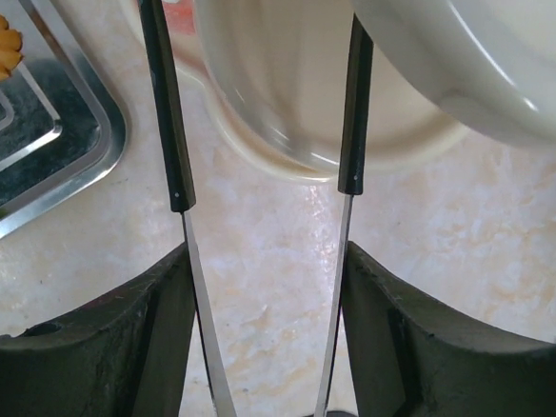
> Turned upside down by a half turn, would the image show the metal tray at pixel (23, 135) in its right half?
Yes
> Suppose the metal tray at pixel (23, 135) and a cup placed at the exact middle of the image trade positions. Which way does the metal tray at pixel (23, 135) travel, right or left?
Right
